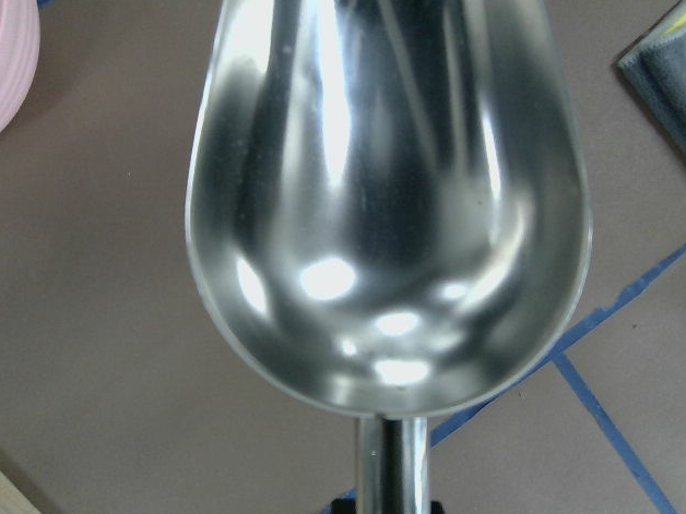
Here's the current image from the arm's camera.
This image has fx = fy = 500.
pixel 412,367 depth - 5.2 in
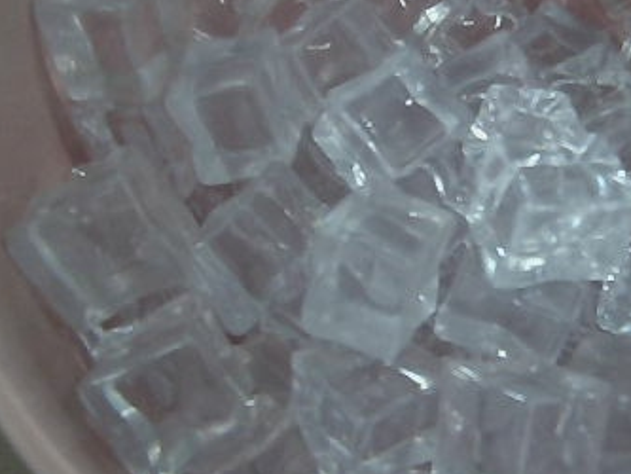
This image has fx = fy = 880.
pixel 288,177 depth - 7.1 in
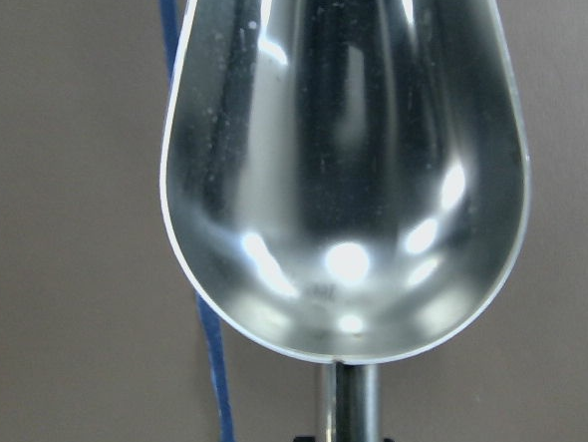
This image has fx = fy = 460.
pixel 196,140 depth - 5.9 in
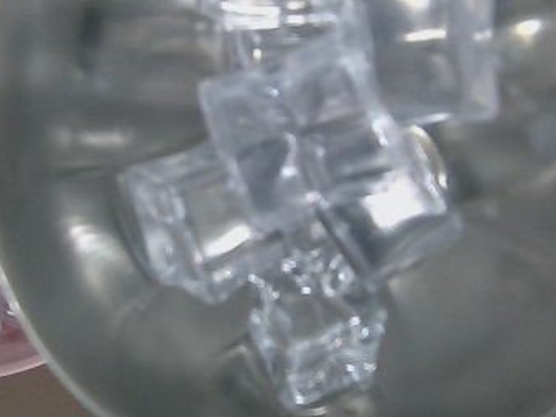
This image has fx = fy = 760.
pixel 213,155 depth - 6.3 in
